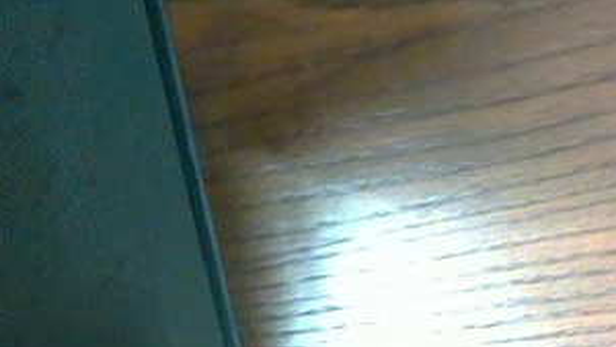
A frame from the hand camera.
Operator: What's the depth of the spot at pixel (458, 46) in this frame? Report lengths in cm. Answer in JSON.
Robot: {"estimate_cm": 12}
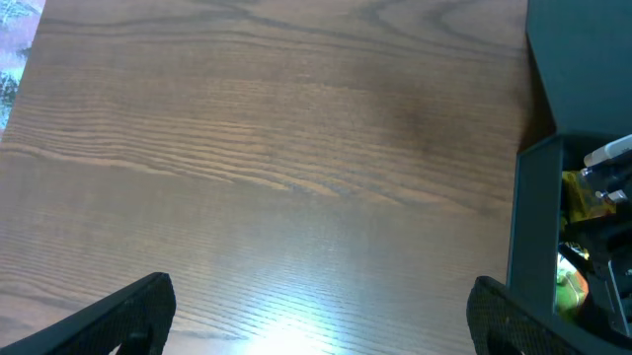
Operator: What's the depth of the spot at pixel (293, 107) in this frame? Report lengths in cm. Answer in JSON.
Robot: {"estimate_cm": 42}
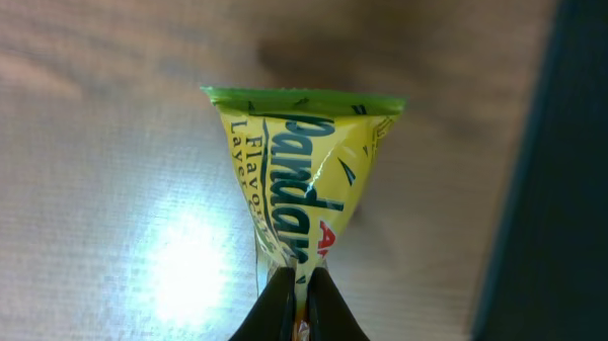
Operator: What's the depth of the spot at pixel (169, 137) in this frame? Report lengths in cm. Answer in JSON.
Robot: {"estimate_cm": 14}
